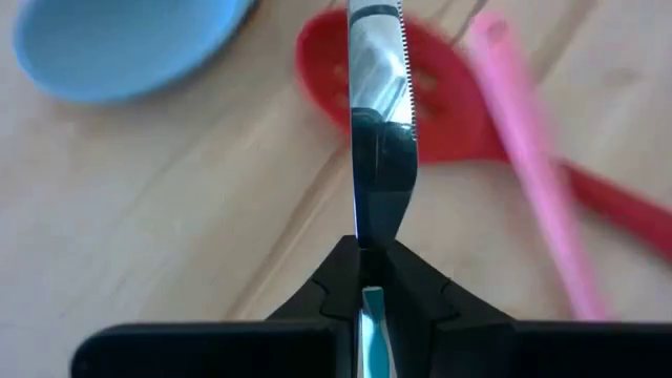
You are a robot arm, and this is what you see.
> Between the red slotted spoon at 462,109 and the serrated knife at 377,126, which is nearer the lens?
The serrated knife
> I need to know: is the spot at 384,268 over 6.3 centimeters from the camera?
Yes
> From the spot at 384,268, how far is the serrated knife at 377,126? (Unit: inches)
Approximately 1.5 inches
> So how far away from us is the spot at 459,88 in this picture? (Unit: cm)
Approximately 13.4 centimeters
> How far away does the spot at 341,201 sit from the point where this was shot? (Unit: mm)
Approximately 144 millimeters
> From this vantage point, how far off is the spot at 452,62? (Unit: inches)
Approximately 5.2 inches
